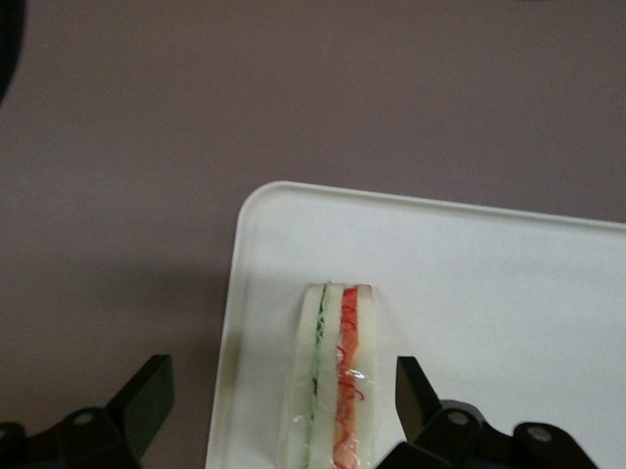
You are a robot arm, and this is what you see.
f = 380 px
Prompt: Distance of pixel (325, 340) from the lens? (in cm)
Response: 24.7 cm.

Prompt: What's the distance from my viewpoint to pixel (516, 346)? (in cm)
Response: It's about 28.1 cm away.

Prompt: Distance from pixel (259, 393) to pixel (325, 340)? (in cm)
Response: Approximately 8.1 cm.

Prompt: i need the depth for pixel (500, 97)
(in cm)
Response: That's 28.9 cm.

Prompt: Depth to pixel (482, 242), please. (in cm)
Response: Around 28.5 cm.

